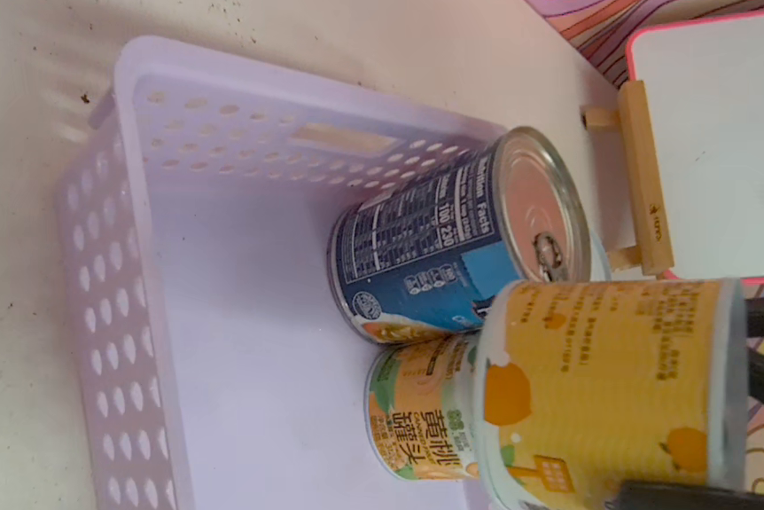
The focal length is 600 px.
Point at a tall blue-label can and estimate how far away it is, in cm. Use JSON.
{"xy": [473, 228], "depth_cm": 26.8}
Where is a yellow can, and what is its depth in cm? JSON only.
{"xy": [609, 364], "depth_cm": 16.8}
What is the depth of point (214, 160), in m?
0.260
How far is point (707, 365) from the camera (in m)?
0.155
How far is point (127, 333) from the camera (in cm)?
19.2
